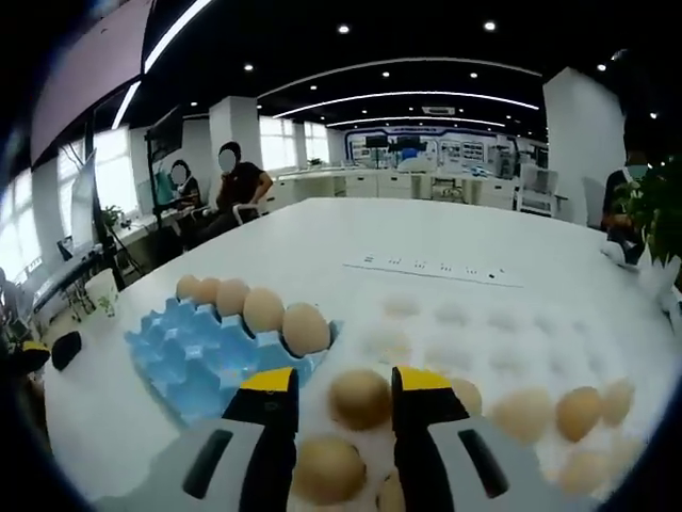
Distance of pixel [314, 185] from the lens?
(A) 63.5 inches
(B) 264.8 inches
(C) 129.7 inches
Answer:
(C) 129.7 inches
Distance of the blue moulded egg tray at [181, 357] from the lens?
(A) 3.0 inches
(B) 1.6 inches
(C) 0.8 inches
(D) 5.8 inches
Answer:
(D) 5.8 inches
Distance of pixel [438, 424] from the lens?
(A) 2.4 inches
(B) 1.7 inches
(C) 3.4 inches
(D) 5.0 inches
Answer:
(A) 2.4 inches
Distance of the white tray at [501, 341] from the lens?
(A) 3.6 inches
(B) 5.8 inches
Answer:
(B) 5.8 inches
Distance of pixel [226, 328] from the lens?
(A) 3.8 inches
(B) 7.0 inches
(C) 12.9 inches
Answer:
(B) 7.0 inches
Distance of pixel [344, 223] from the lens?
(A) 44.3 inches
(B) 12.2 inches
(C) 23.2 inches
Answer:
(C) 23.2 inches
